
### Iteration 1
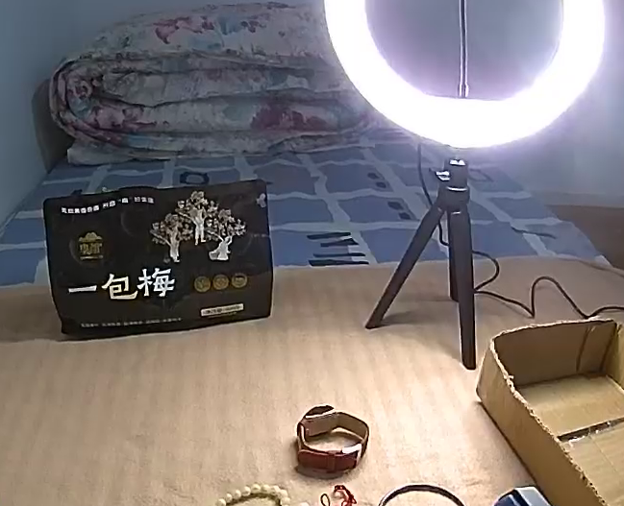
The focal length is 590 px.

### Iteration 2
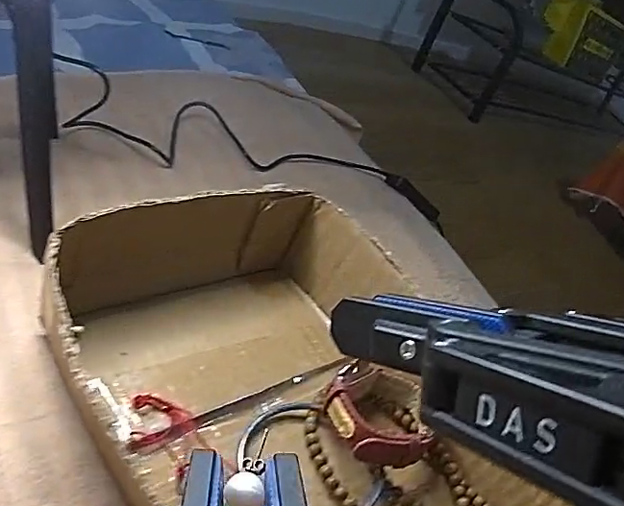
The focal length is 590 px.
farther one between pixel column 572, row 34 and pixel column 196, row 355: pixel column 572, row 34
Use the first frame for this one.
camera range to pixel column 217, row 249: 61.2 cm
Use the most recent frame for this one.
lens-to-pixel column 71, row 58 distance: 52.2 cm
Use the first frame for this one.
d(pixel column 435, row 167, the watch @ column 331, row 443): 89.4 cm
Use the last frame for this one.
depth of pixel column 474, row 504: 27.8 cm
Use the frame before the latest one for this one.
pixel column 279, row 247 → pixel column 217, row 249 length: 24.1 cm
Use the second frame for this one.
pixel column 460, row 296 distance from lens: 43.6 cm
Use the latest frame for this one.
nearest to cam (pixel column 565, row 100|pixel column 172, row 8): pixel column 172, row 8
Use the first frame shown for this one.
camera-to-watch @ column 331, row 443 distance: 46.8 cm
